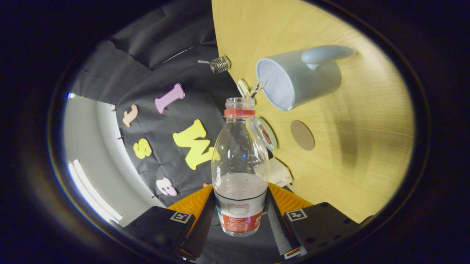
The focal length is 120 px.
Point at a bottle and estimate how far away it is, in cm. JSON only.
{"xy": [240, 173], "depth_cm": 10.1}
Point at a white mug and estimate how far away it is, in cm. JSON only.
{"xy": [299, 73], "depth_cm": 8.8}
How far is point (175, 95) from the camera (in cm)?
78.6
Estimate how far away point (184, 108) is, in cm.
79.7
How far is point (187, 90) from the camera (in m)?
0.78
